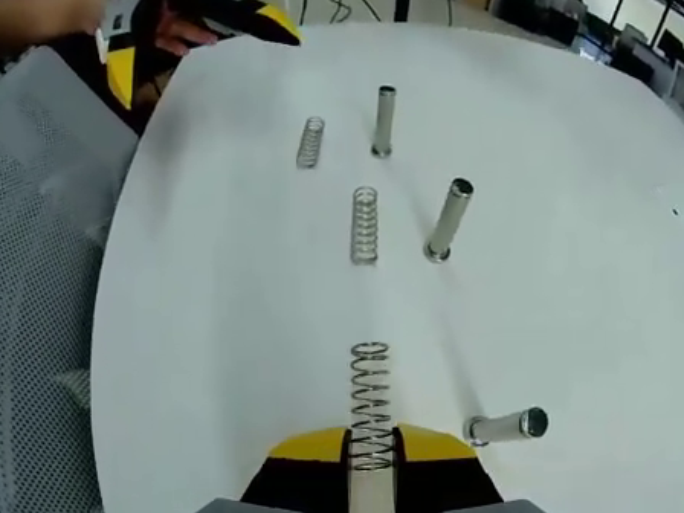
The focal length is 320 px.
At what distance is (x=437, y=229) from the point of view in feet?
0.575

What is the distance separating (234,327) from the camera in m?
0.168

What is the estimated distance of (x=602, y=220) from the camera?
0.215m

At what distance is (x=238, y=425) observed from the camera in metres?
0.139

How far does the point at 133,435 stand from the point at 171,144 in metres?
0.251

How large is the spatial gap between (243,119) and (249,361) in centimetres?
22.7

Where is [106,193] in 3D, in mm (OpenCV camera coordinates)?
(-221, -65, 241)

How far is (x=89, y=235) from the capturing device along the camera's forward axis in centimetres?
21.5

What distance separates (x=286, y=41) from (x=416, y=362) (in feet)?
0.820

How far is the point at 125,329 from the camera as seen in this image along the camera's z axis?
167 mm

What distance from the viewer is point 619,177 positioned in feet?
0.833

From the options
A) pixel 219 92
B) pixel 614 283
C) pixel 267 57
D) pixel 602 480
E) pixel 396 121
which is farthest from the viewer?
pixel 267 57

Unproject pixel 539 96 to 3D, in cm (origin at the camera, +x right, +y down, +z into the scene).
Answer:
(25.7, -22.2, 33.6)

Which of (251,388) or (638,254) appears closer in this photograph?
(251,388)

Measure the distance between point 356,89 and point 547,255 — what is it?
9.65 inches

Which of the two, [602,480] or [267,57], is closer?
[602,480]

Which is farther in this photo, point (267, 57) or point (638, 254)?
point (267, 57)

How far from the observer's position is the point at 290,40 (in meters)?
0.215

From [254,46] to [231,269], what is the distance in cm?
40.1

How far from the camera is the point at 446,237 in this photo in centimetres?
17.3

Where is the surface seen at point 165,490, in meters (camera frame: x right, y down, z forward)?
(-0.095, 0.117, 0.116)

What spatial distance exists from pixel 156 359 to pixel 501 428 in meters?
0.179

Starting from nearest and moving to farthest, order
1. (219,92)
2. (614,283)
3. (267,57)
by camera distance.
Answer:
(614,283), (219,92), (267,57)
